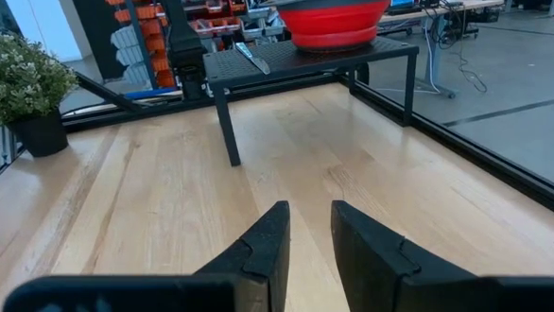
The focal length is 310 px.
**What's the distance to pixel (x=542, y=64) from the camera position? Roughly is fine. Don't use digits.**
Three hundred eighteen centimetres.

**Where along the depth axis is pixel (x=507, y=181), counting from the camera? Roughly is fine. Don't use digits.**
Thirty-seven centimetres.

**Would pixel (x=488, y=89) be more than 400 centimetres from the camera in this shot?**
No.

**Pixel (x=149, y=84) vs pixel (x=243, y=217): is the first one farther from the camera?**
Yes.

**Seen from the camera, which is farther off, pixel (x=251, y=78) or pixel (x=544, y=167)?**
Pixel (x=544, y=167).

